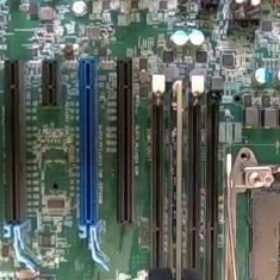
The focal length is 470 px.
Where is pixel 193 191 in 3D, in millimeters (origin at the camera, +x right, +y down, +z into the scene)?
(30, 29, 262)

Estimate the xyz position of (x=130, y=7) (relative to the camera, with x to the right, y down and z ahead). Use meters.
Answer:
(-0.005, -0.073, 0.262)

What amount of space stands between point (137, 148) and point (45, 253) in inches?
3.12

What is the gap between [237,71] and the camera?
26.3cm

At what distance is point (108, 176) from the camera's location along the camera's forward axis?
0.264m

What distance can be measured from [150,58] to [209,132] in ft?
0.172

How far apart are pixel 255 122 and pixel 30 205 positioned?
0.134 m

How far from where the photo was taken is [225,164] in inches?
10.37

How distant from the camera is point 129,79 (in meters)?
0.258

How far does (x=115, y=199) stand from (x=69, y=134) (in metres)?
0.045

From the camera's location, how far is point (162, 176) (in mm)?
263

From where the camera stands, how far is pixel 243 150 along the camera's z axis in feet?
0.867

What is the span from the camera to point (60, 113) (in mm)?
263

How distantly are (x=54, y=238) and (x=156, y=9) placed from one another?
0.141m

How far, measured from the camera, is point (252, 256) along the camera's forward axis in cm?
26.5

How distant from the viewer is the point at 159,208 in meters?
0.264

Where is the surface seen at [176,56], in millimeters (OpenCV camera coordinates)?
(21, -46, 263)
